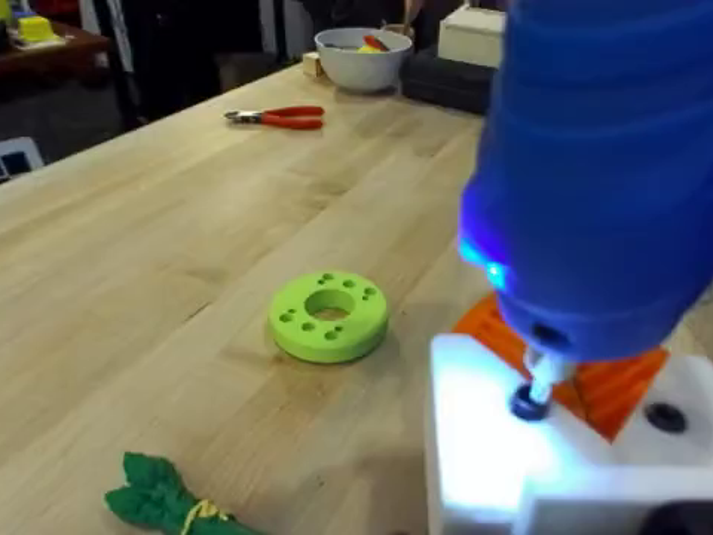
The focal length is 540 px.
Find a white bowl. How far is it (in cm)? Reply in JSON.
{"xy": [366, 73], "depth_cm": 82.2}
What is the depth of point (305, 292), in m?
0.418
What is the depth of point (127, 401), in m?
0.352
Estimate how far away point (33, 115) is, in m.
3.005
